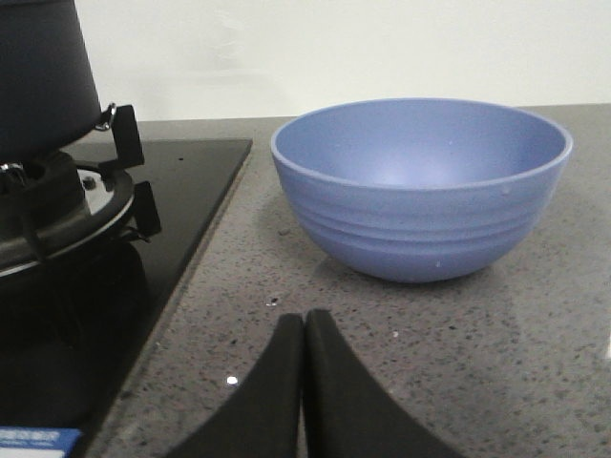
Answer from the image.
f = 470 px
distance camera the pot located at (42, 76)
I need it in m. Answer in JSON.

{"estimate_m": 0.264}

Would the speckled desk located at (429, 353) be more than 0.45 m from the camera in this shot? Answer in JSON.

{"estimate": false}

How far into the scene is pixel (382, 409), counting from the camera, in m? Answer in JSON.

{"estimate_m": 0.073}

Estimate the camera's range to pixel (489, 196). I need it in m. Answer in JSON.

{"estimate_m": 0.184}

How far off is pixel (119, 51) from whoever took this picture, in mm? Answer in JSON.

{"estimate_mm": 551}

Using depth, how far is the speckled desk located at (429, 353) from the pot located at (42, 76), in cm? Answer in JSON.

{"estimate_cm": 25.2}

